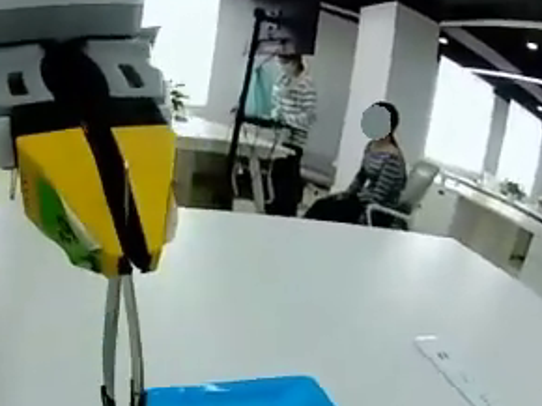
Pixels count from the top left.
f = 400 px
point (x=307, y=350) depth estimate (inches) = 15
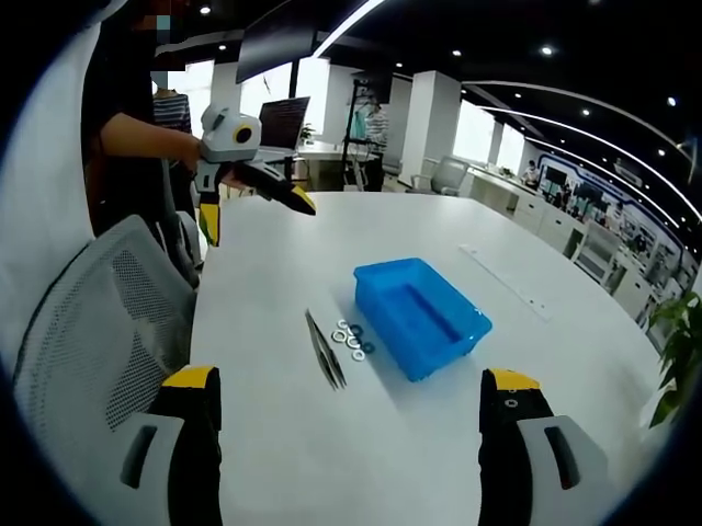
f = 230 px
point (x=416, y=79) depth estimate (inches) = 128
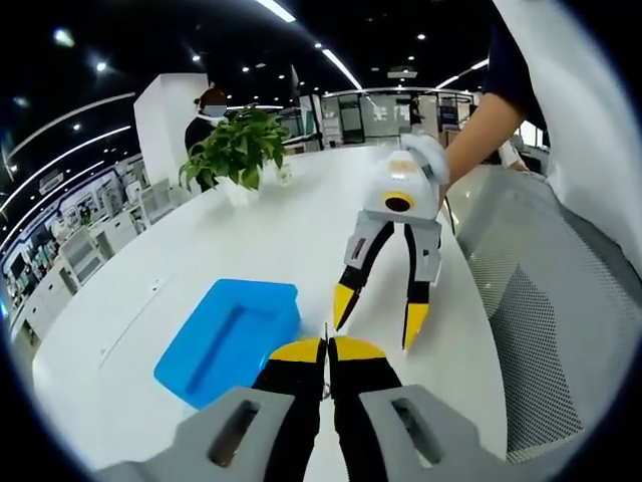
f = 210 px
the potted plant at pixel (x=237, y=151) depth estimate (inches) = 22
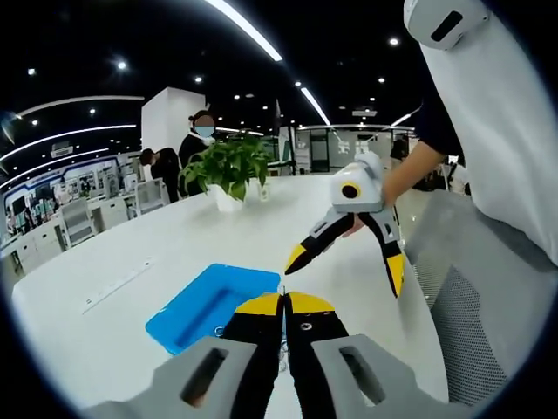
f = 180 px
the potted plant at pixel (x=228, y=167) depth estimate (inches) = 26
